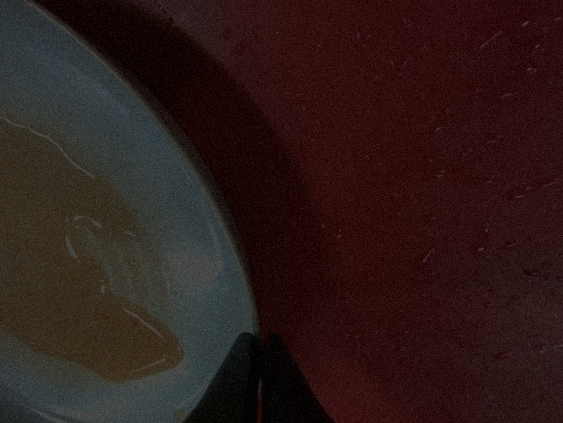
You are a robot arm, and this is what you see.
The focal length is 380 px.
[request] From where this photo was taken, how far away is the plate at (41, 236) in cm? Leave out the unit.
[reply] 11.8
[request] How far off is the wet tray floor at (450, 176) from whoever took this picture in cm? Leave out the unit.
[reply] 9.0
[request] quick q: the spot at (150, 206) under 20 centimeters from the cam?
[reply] yep
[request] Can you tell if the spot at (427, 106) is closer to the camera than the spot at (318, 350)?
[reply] yep
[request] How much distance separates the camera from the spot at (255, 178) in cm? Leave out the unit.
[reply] 10.1
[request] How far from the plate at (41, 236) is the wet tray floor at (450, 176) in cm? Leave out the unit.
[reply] 12.1
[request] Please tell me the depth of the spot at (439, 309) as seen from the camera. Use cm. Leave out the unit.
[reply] 10.4
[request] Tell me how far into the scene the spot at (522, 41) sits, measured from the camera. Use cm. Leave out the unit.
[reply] 7.7
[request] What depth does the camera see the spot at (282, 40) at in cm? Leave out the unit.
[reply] 8.6
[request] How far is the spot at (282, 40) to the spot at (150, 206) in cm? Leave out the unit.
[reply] 5.5
